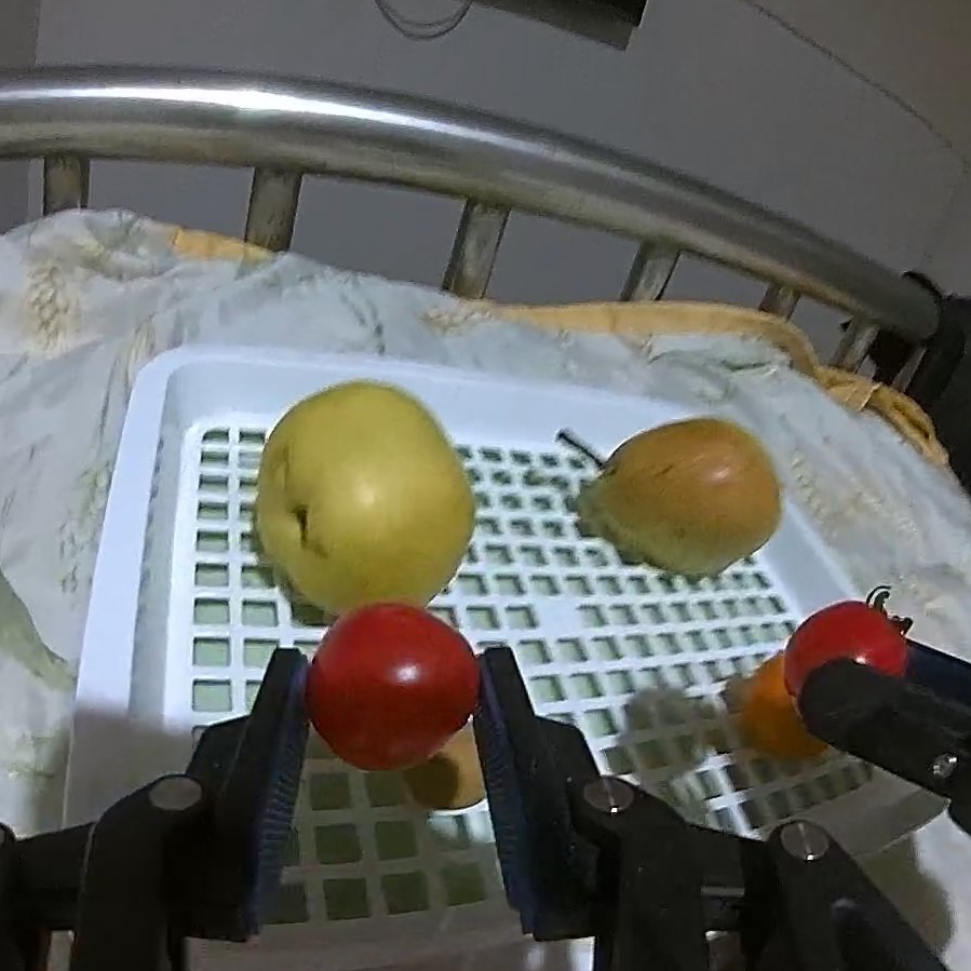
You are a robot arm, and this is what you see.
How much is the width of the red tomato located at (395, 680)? roughly 1.1 in
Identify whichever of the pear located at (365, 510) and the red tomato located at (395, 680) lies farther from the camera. the pear
